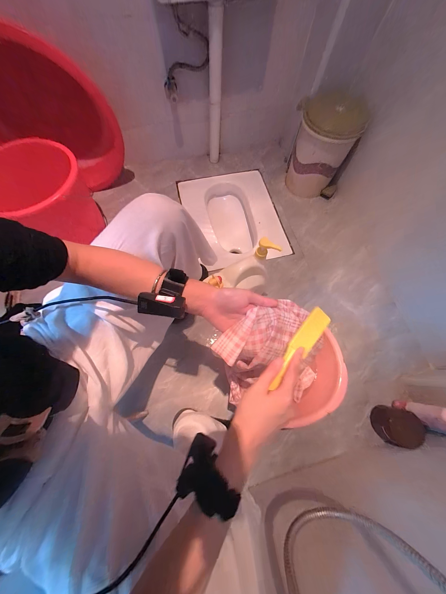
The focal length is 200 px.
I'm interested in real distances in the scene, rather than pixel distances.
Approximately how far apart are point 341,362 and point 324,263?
443 mm

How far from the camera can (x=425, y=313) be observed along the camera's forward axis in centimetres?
77.5

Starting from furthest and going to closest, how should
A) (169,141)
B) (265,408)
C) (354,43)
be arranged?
(169,141)
(354,43)
(265,408)

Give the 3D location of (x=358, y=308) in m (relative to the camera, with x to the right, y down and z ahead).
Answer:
(0.562, 0.048, 0.826)

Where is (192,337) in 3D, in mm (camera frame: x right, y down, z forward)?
(-116, 154, 758)

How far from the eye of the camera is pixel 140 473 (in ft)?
1.06

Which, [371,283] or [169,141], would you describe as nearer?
[371,283]

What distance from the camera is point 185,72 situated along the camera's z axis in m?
0.74

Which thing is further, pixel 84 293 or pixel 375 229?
pixel 375 229

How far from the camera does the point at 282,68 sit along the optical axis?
792 millimetres

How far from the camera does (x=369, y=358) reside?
754 mm

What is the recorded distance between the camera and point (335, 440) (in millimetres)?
660

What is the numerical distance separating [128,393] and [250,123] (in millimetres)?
1286

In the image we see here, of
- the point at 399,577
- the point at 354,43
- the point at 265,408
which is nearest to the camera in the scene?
the point at 265,408

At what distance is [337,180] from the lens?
3.115ft

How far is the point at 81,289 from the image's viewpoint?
0.36 metres

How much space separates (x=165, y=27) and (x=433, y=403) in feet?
4.60

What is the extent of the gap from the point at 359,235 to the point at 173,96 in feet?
3.28

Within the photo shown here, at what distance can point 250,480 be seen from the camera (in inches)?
23.73

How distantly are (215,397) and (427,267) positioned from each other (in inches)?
38.61

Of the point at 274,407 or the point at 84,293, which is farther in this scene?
the point at 84,293

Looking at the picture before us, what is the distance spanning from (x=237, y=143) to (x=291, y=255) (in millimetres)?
671

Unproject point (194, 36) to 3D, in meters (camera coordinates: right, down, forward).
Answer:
(-0.092, -0.833, 0.637)
